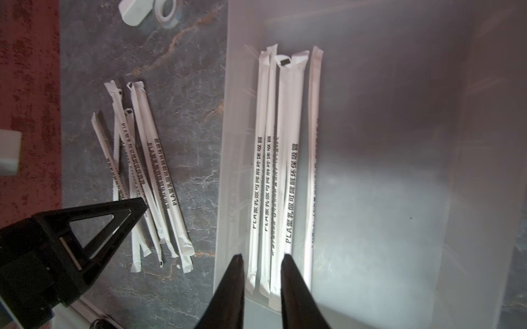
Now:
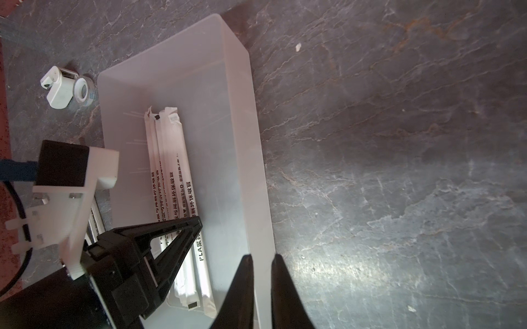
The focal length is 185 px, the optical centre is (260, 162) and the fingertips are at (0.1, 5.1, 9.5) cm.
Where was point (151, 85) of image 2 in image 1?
[276, 14]
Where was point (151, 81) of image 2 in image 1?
[280, 7]
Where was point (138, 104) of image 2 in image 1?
[257, 38]
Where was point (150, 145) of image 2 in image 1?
[262, 99]
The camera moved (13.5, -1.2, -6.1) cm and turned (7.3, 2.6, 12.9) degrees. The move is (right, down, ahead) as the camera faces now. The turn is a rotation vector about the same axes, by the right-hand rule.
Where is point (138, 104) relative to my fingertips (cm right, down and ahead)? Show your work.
In image 1: (257, 38)
Lens distortion: small
With the camera's turn undone = (257, 38) rotated by (-7.3, -2.6, -12.9) degrees = (226, 73)
Shift in x = 226 - 138 = 88 px
Pixels from centre = 226 - 260 = -34 px
Depth = (focal length · move right - pixels from centre · move ahead) / shift = (185 · 13.5 - (-34) · (-6.1)) / 88 = (2497.5 - 207.4) / 88 = 2290.1 / 88 = 26.0 cm
Right of the camera ≈ -17.2 cm
Down from the camera ≈ -7.5 cm
From the fingertips = (right, down, depth) - fingertips = (-17.2, -7.5, 26.0) - (0.1, 5.1, 9.5) = (-17.3, -12.6, 16.5) cm
Between the fingers? no
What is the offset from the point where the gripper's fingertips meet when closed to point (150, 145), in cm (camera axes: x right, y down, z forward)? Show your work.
In image 1: (262, 99)
Lens distortion: small
With the camera's turn undone = (262, 99) rotated by (-7.3, -2.6, -12.9) degrees = (243, 126)
Shift in x = 243 - 150 = 93 px
Pixels from centre = 243 - 260 = -17 px
Depth = (focal length · move right - pixels from centre · move ahead) / shift = (185 · 13.5 - (-17) · (-6.1)) / 93 = (2497.5 - 103.7) / 93 = 2393.8 / 93 = 25.7 cm
Right of the camera ≈ -15.2 cm
Down from the camera ≈ -2.1 cm
From the fingertips = (right, down, depth) - fingertips = (-15.2, -2.1, 25.7) - (0.1, 5.1, 9.5) = (-15.3, -7.2, 16.2) cm
Between the fingers? no
